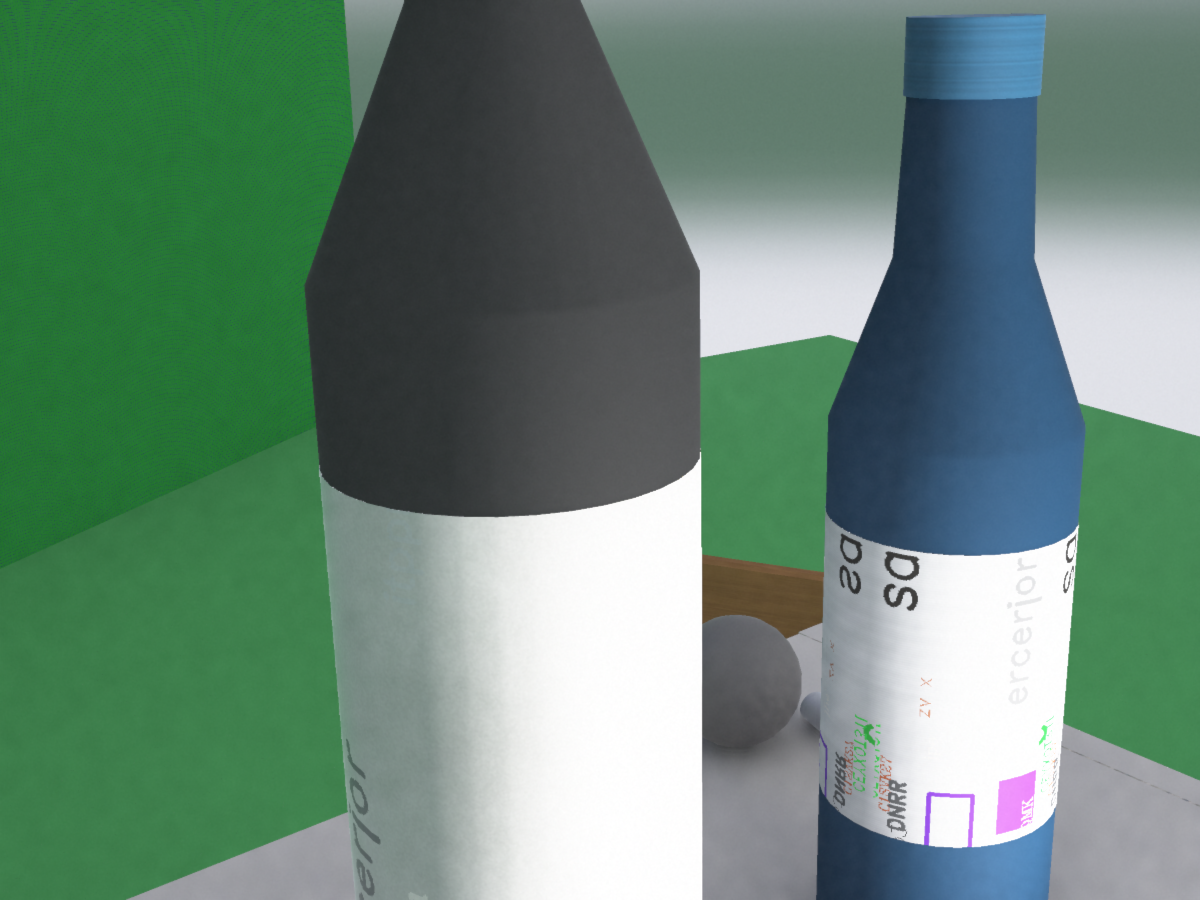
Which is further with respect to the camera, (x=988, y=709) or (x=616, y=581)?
(x=988, y=709)

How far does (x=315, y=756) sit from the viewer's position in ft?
10.194

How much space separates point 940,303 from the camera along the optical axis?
326mm

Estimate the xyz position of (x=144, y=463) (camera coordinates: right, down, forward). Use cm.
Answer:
(-145.3, 4.3, 467.5)

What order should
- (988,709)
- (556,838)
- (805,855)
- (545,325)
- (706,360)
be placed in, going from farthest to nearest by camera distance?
(706,360)
(805,855)
(988,709)
(556,838)
(545,325)

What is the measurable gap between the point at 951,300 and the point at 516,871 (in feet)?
0.506

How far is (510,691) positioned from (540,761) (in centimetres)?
1.6

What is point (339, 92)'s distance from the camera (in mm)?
5403

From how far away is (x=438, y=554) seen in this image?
0.860 ft

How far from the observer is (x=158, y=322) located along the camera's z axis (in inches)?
183.63

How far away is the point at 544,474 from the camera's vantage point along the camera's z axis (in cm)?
25.7

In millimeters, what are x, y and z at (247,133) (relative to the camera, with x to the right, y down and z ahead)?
(-1192, -1071, 4958)

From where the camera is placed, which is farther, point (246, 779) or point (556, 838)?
point (246, 779)

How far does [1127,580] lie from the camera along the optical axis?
12.851ft

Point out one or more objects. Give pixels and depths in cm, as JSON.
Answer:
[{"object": "bottle", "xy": [951, 506], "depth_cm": 32.7}]

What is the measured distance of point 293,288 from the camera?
527.9cm

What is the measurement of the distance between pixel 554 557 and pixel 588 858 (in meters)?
0.063

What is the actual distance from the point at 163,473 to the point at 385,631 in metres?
4.695
